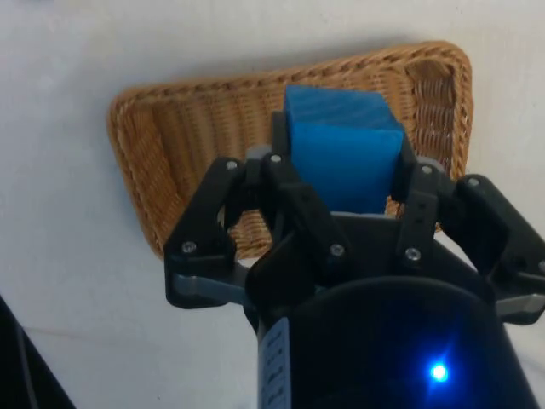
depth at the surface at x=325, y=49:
18 in
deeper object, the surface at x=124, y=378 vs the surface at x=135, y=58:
the surface at x=124, y=378
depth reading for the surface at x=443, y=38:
18 in
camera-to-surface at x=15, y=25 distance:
16 in
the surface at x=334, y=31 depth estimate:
17 in
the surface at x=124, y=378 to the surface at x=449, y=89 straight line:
22 in
